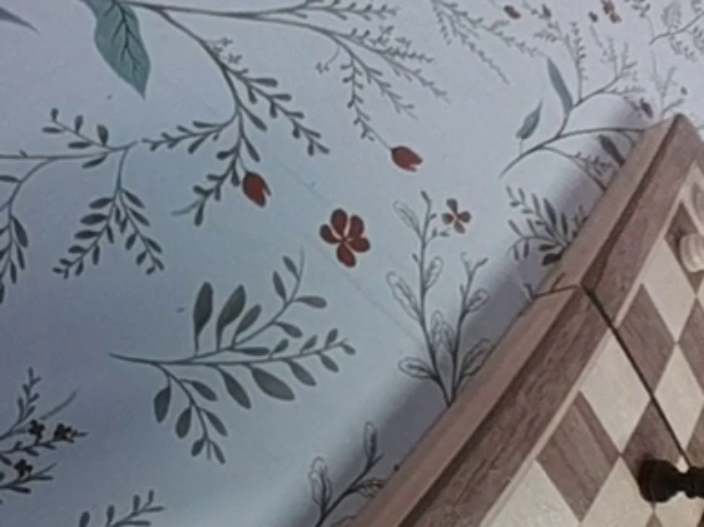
[INFO] farther-by pixel <287, 62> vs pixel <8, 117>: 5 cm
[INFO] distance camera to pixel <53, 506>: 13 cm
[INFO] camera range to pixel <444, 281>: 20 cm
[INFO] pixel <533, 409> camera distance: 18 cm
[INFO] pixel <513, 511> depth value: 16 cm
